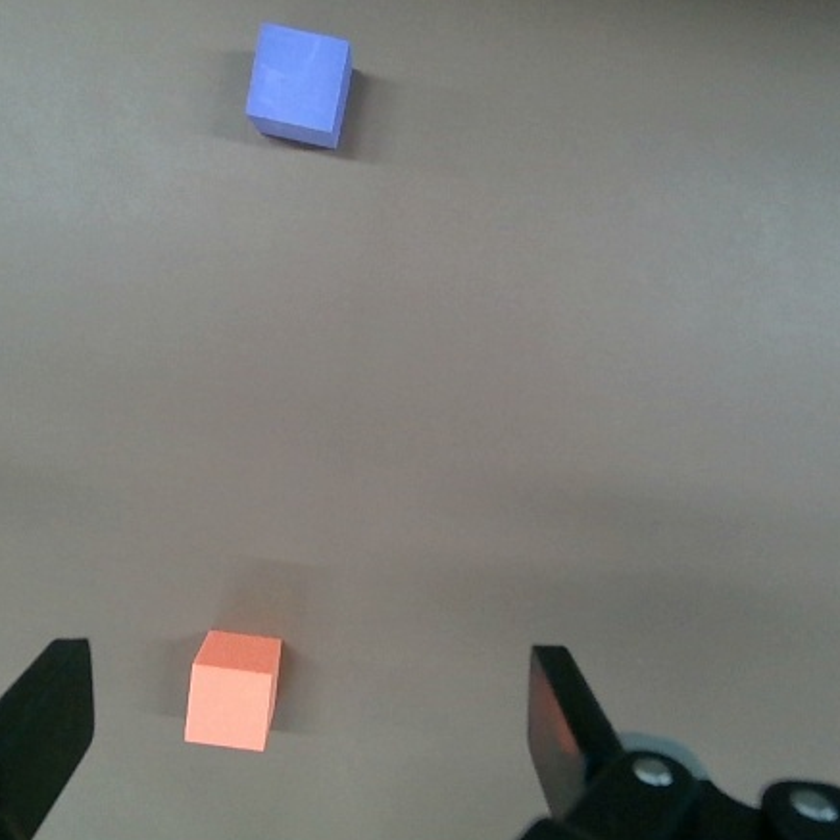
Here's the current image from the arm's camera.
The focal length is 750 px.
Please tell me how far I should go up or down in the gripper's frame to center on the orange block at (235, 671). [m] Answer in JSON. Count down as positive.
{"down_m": 0.197}
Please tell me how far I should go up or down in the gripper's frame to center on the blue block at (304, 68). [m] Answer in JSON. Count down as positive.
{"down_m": -0.232}
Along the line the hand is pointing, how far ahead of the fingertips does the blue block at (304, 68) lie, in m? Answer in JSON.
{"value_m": 0.359}
